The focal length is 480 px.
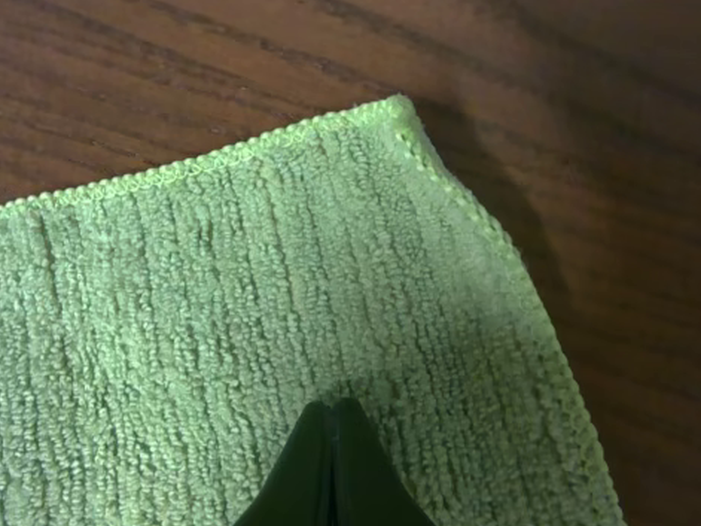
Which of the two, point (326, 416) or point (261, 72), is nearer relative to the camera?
point (326, 416)

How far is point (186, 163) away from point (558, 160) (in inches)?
3.17

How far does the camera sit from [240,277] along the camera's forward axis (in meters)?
0.101

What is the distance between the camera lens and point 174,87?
0.111 metres

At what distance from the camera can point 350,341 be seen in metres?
0.098

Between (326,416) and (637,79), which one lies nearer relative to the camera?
(326,416)

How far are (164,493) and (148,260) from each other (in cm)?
4.9

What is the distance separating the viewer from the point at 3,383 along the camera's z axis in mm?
100

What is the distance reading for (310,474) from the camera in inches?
2.56

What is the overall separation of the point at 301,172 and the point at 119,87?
51 mm

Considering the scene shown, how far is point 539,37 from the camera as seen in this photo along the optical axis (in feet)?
0.356

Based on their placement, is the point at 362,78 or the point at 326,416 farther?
the point at 362,78

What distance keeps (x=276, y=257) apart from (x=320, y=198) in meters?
0.016

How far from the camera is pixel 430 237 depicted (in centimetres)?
10.1

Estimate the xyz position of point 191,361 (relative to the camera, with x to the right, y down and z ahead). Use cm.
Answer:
(-3.3, 2.0, 9.9)

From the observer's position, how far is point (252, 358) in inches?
3.89

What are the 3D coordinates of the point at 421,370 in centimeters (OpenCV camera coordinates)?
(1.4, 2.1, 9.7)

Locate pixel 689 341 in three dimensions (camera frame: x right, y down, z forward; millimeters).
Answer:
(67, 16, 99)

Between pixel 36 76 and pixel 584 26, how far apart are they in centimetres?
12.9

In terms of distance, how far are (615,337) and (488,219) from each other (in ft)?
0.113

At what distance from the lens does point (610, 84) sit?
0.349 ft
